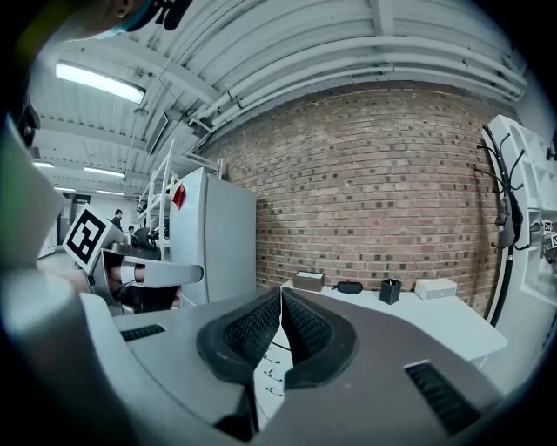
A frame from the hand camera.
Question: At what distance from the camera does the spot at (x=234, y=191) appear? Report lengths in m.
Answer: 0.913 m

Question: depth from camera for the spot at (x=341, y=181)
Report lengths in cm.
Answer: 88.0 cm

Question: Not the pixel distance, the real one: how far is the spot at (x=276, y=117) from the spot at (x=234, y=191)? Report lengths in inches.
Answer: 38.7 in

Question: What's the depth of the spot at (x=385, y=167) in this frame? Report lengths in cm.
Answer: 73.4 cm

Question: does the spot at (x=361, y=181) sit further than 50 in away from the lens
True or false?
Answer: False

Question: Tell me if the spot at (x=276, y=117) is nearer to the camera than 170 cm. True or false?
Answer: True

